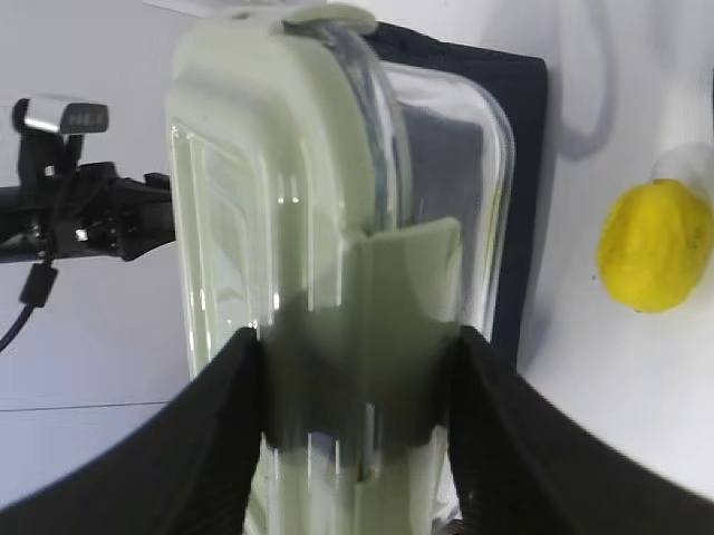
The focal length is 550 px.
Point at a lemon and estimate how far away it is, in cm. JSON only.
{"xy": [655, 242], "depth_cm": 26.8}
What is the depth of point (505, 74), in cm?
36.8
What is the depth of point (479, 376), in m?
0.10
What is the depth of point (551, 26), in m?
0.40
